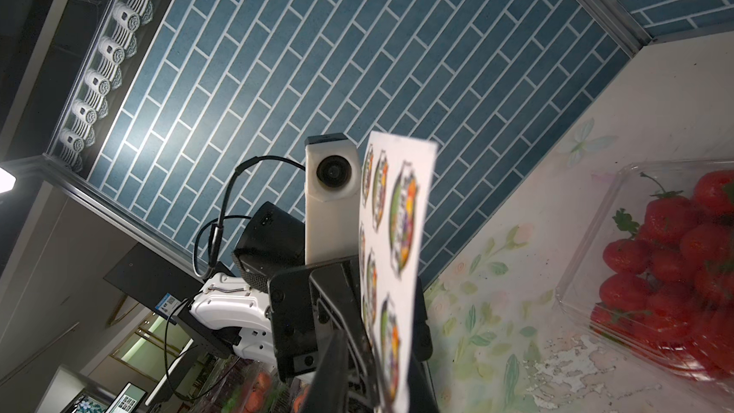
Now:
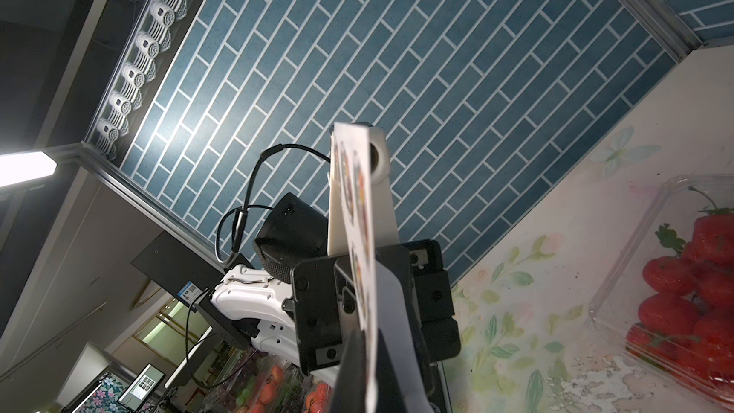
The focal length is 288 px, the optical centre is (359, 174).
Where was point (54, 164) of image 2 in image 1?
[14, 178]
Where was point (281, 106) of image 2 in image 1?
[256, 110]
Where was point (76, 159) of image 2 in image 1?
[38, 172]
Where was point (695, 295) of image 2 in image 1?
[648, 273]
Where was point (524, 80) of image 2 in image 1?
[493, 77]
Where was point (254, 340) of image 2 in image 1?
[236, 348]
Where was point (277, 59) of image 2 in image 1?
[250, 62]
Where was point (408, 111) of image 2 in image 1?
[384, 110]
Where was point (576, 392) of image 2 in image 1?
[548, 372]
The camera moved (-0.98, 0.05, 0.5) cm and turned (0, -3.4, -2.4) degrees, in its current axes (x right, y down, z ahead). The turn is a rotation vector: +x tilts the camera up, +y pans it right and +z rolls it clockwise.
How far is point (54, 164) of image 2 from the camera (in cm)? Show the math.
Same point in image 1: (14, 178)
Lens distortion: small
Corrected for the turn = (14, 178) rotated by (0, 3.4, 2.4) degrees = (53, 165)
Parallax in x = 53 - 54 = -1 px, too small to triangulate
Estimated depth ≈ 64.3 cm
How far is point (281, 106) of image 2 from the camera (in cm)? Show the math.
Same point in image 1: (256, 110)
Lens distortion: small
Corrected for the turn = (256, 110) rotated by (0, 3.4, 2.4) degrees = (278, 107)
Parallax in x = 278 - 281 = -3 px, too small to triangulate
Estimated depth ≈ 68.1 cm
